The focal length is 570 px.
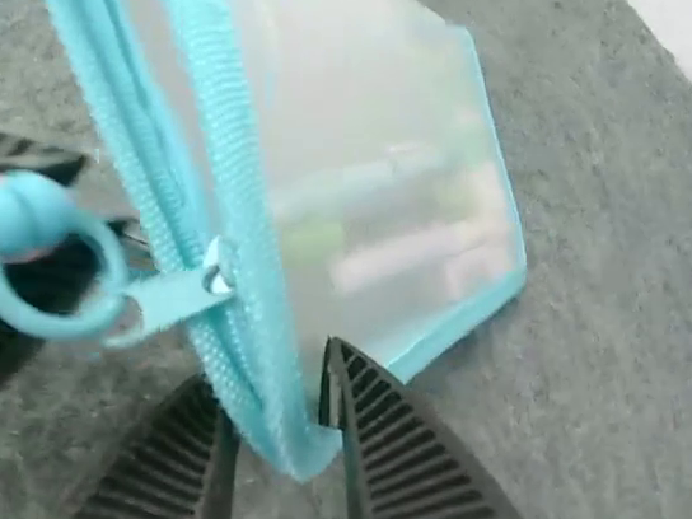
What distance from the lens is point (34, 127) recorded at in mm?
223

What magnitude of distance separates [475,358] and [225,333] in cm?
16.7

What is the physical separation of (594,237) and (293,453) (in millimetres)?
222

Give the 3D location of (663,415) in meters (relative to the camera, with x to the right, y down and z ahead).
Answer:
(0.144, 0.071, 0.264)

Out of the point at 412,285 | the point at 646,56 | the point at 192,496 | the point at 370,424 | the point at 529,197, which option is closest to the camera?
the point at 192,496

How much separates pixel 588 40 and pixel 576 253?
132mm

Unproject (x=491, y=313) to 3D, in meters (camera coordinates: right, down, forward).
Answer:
(0.064, 0.024, 0.253)

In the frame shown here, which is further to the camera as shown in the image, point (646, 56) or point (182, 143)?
point (646, 56)

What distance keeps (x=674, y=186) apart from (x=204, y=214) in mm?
295

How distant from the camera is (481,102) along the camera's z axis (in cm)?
28.1

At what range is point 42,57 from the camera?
0.763 ft

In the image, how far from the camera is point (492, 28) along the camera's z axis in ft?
1.017

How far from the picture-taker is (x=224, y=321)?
100 mm

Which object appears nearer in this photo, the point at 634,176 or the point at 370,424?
the point at 370,424

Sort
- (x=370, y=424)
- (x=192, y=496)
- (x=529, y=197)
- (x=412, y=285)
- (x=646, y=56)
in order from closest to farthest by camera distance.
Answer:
(x=192, y=496) → (x=370, y=424) → (x=412, y=285) → (x=529, y=197) → (x=646, y=56)

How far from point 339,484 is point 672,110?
0.903 feet

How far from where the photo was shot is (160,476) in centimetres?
8.4

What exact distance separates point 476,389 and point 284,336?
6.17 inches

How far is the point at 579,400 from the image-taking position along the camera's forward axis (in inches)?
10.01

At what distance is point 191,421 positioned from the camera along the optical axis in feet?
0.315

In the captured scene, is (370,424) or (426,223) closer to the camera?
(370,424)

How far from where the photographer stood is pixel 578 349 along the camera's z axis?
0.860ft

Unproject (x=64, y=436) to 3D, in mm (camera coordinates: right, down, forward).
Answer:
(-96, 61, 194)
